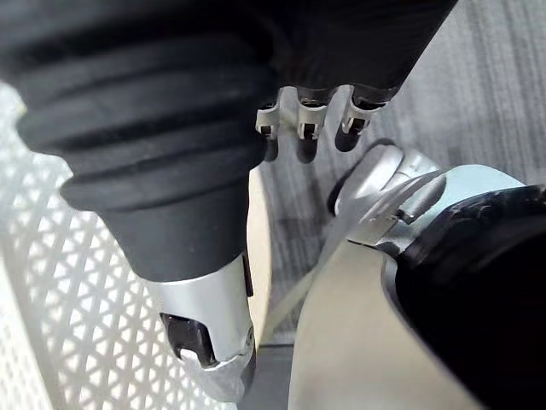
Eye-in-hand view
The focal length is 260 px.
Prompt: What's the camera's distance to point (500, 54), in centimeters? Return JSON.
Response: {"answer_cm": 46.6}

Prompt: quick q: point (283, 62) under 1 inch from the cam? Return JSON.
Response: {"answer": false}

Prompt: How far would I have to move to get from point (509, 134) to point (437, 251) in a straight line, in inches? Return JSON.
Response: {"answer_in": 21.6}

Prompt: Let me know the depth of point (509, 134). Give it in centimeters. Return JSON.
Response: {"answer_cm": 47.8}

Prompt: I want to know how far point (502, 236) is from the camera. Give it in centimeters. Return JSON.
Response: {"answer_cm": 10.7}

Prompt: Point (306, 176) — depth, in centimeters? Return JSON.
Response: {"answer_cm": 61.3}

